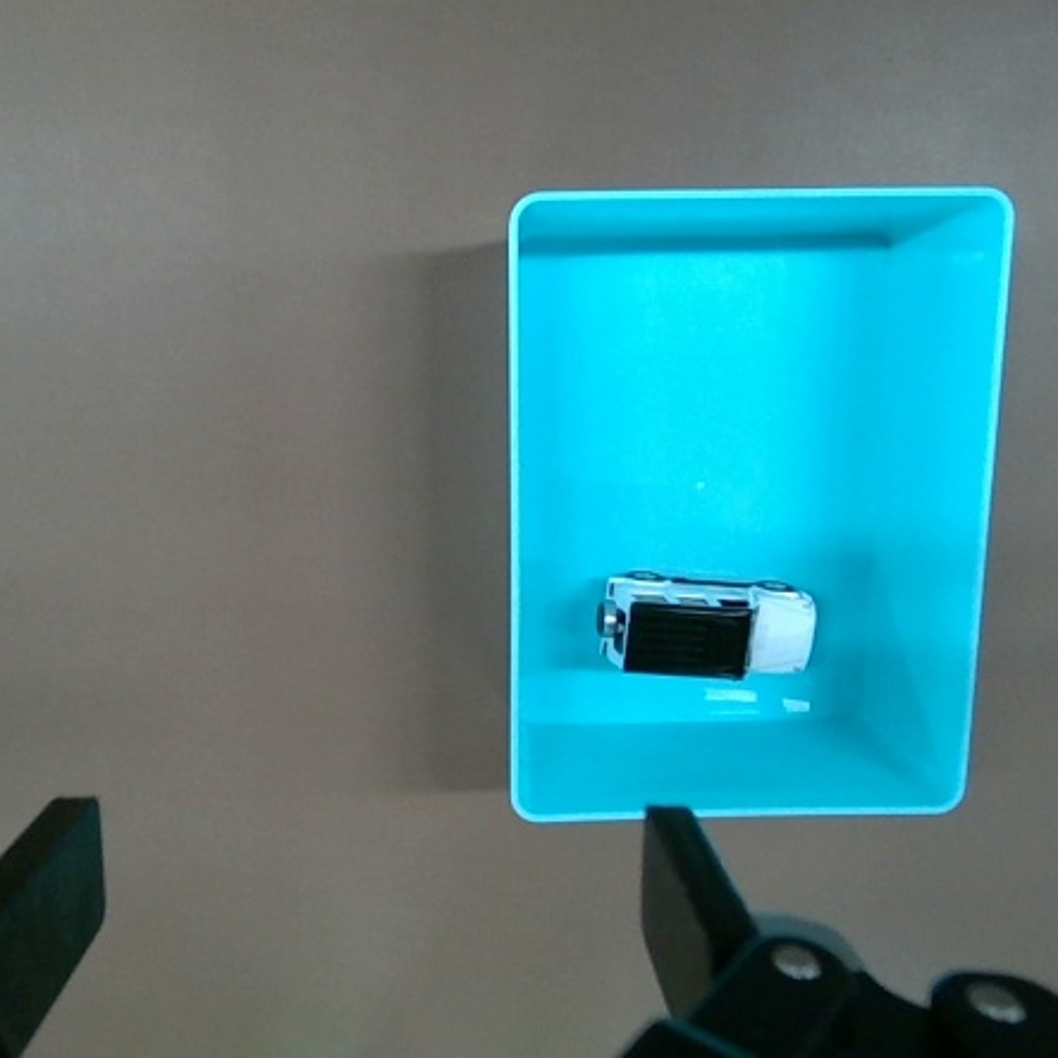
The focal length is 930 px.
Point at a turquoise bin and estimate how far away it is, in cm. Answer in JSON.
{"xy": [755, 376], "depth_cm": 53.8}
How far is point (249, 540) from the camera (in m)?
0.552
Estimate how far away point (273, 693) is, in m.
0.567
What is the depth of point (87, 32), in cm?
50.8
